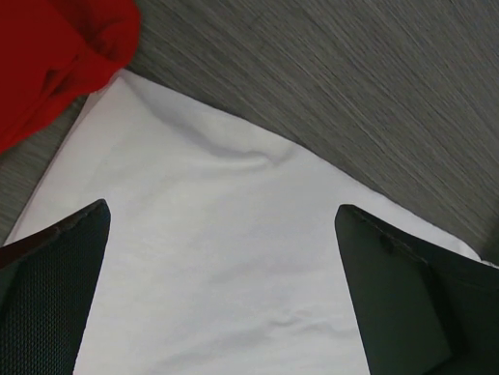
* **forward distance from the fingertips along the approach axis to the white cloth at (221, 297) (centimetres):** 2.2
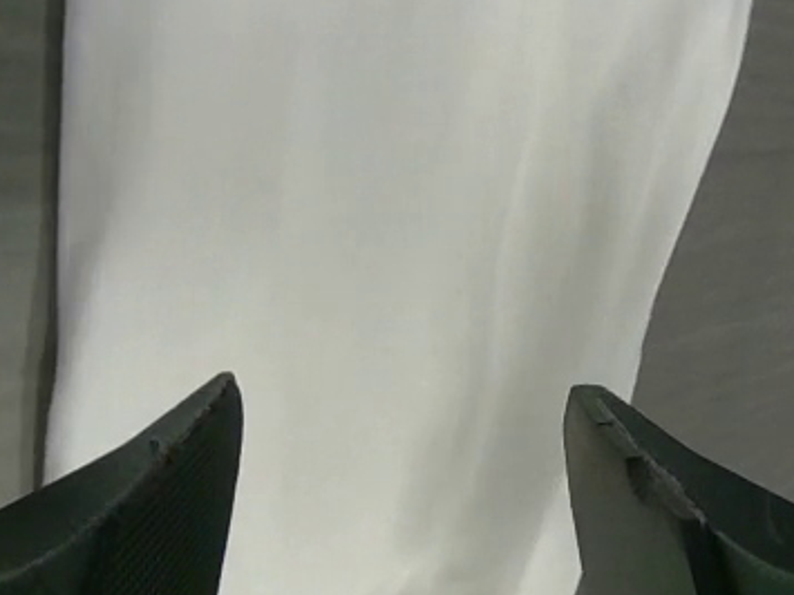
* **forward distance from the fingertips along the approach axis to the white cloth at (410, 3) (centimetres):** 12.8
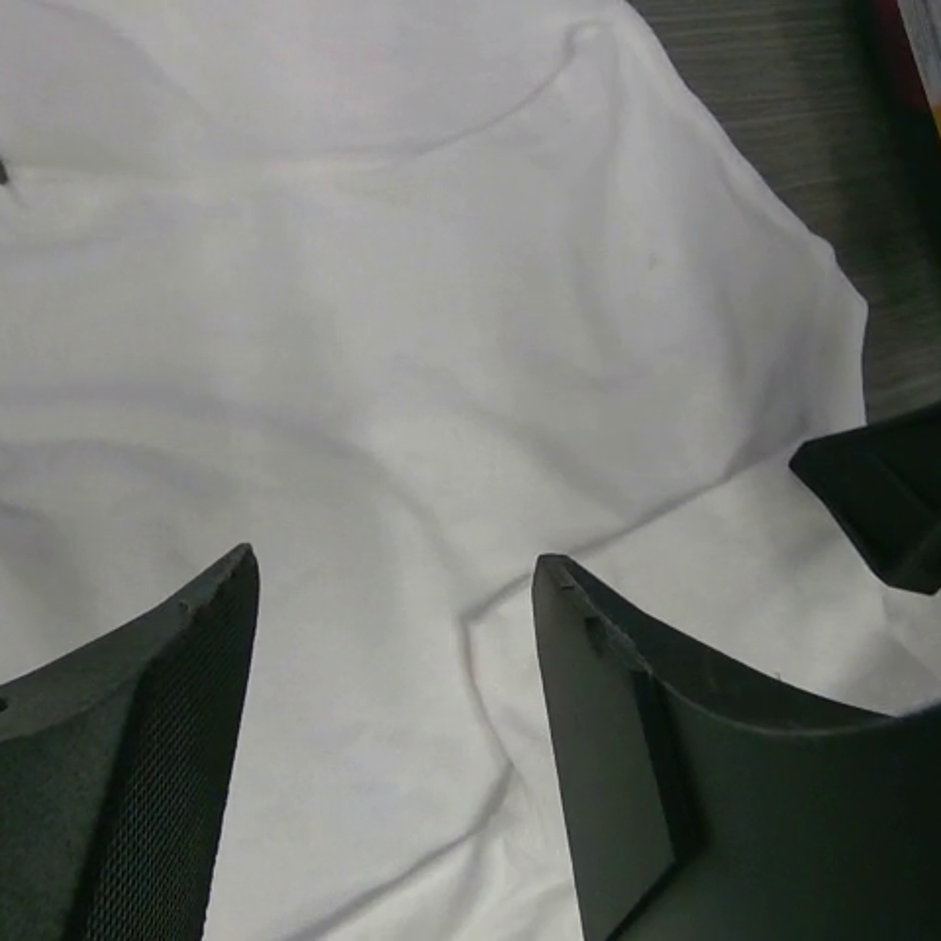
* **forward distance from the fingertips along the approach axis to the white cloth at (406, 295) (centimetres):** 13.6
